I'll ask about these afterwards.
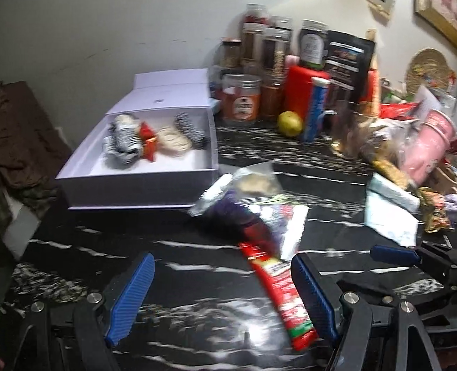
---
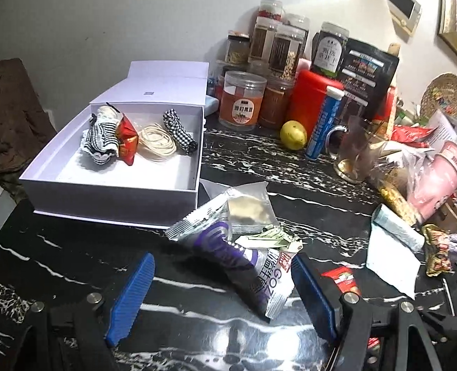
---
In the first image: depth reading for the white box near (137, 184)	24.9 cm
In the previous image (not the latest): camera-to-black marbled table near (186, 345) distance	15.0 cm
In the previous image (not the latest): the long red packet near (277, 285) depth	19.4 cm
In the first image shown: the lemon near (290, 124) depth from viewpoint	43.1 cm
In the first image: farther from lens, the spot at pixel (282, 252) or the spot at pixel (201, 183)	the spot at pixel (201, 183)
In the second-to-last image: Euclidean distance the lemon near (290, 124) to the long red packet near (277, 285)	33.9 cm
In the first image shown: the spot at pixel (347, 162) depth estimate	40.6 cm
